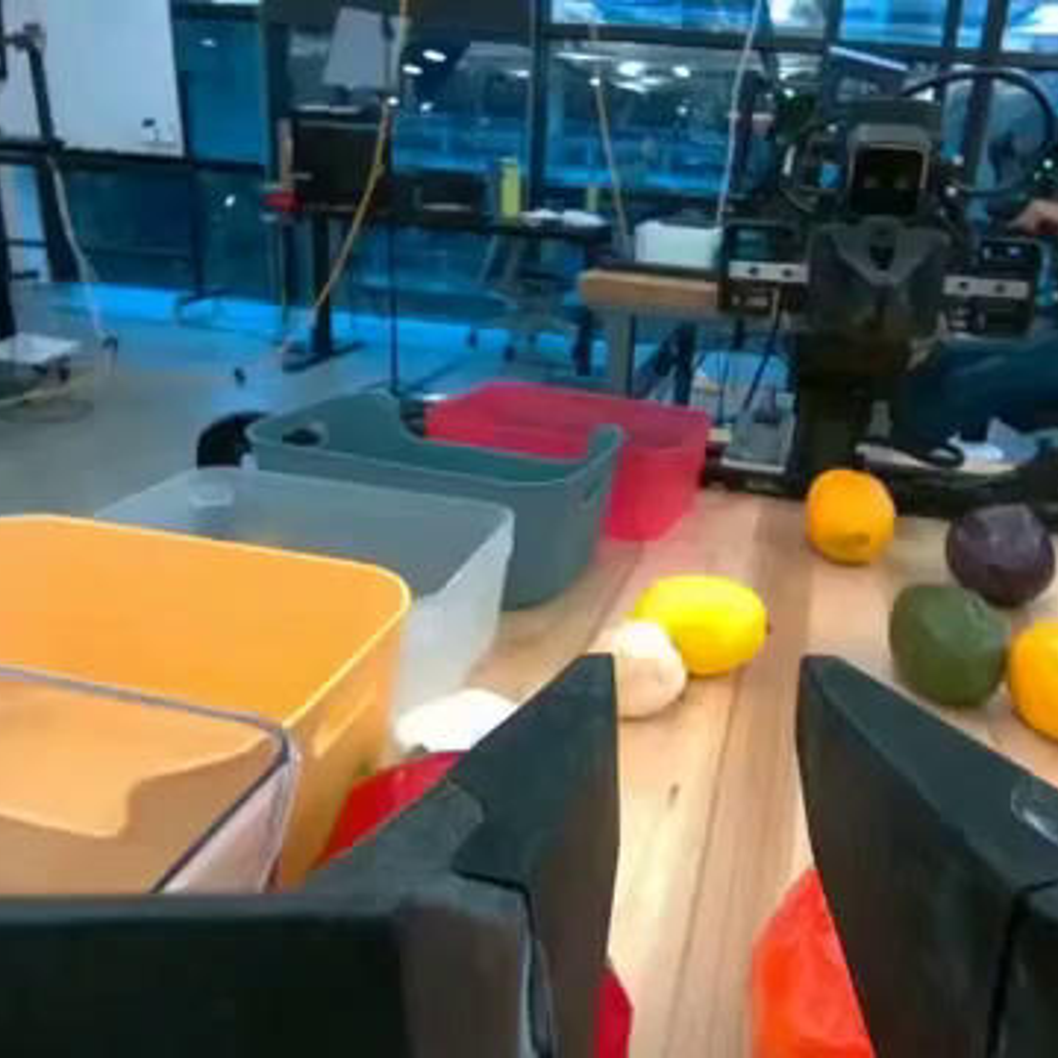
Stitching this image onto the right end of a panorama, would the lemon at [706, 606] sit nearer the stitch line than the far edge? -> no
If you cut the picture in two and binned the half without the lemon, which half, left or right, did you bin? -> left
